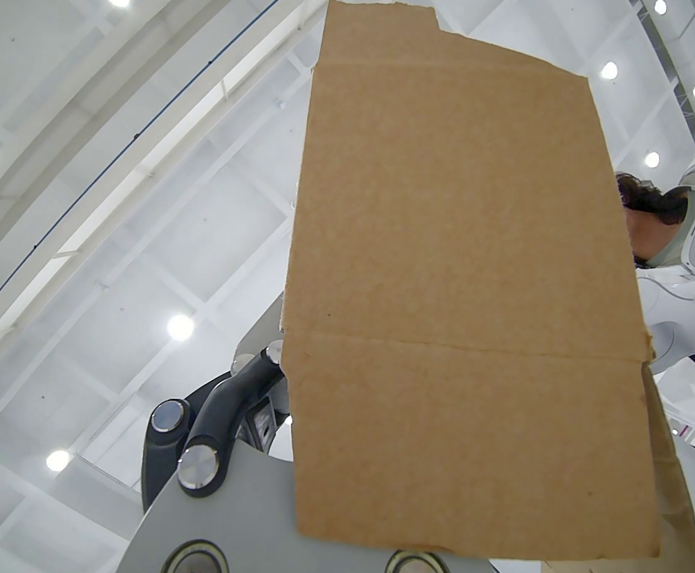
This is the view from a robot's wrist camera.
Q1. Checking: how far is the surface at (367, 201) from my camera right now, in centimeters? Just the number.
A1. 6.5

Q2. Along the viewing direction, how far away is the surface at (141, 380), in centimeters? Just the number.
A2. 384.6

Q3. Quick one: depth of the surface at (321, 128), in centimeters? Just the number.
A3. 7.0

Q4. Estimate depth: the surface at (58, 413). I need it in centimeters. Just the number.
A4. 371.5

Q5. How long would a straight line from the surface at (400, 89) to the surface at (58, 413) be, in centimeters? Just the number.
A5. 575.1

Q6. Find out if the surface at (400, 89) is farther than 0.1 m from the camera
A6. no

